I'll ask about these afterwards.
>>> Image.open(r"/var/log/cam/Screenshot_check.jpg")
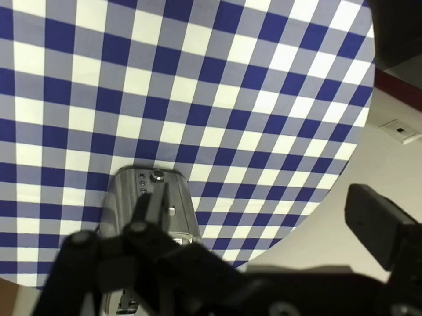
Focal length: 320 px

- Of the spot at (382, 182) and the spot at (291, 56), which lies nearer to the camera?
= spot at (291, 56)
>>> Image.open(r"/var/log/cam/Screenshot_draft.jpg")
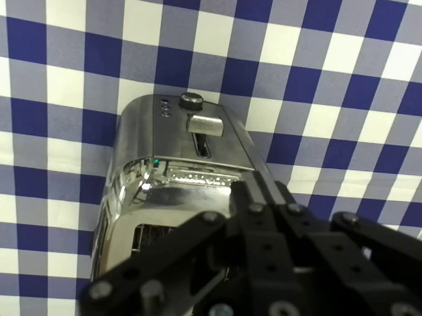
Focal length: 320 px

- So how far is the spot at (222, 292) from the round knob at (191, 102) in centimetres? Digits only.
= 26.5
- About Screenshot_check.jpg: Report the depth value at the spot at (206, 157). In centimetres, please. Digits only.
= 65.0
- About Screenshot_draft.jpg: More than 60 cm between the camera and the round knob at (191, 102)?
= Nope
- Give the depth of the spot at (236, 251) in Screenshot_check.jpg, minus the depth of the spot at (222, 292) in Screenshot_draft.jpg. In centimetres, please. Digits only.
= 76.0
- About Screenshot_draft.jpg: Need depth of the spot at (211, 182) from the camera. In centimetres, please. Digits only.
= 23.6
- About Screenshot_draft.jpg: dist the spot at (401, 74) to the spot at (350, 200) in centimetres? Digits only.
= 18.6
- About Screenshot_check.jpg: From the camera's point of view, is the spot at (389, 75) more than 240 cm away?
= Nope
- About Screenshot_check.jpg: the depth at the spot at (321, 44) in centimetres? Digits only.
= 57.5
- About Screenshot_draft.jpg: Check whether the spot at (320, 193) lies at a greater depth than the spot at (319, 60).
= Yep
